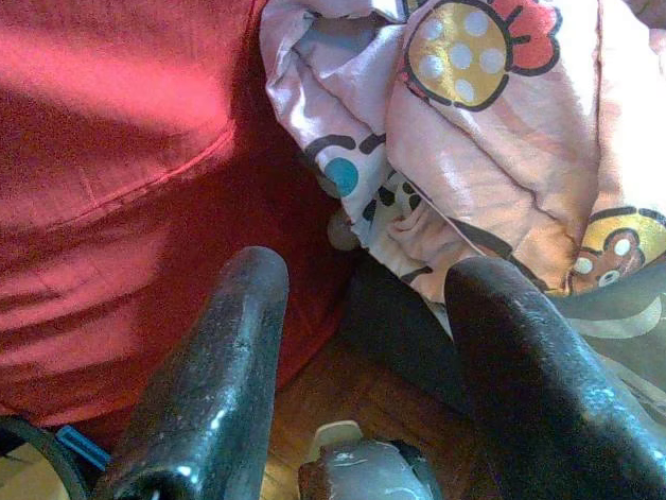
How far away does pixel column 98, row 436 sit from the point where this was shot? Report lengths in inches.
15.4 in.
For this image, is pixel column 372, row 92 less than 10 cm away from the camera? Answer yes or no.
No.
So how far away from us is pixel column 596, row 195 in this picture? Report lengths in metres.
0.230 m.
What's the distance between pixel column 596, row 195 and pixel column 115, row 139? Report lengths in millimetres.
254 mm.
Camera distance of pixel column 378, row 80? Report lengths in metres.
0.277 m.
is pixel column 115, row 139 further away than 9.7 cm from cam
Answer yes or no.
Yes.
